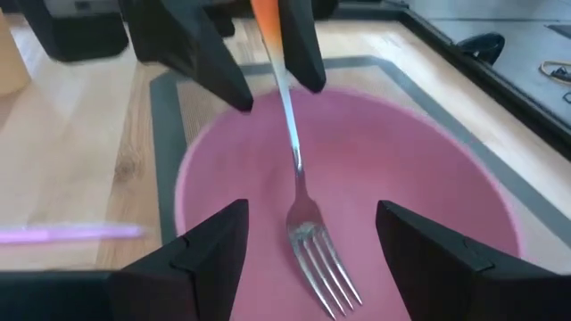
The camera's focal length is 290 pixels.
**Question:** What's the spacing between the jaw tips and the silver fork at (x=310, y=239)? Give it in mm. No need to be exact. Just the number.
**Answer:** 81

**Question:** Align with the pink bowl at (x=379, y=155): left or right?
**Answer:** right

